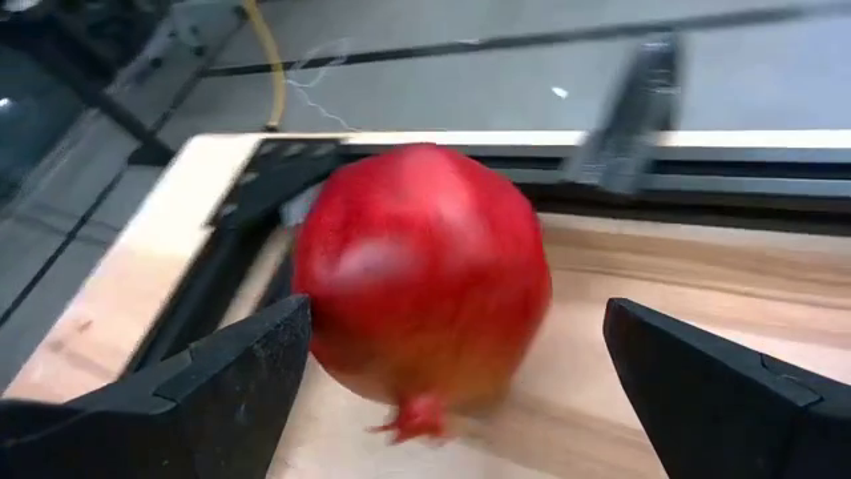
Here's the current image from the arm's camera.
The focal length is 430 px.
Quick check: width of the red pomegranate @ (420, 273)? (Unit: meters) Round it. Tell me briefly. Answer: The true width of the red pomegranate @ (420, 273) is 0.07 m.
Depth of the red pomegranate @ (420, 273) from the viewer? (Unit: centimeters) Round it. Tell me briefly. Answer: The depth of the red pomegranate @ (420, 273) is 10 cm.
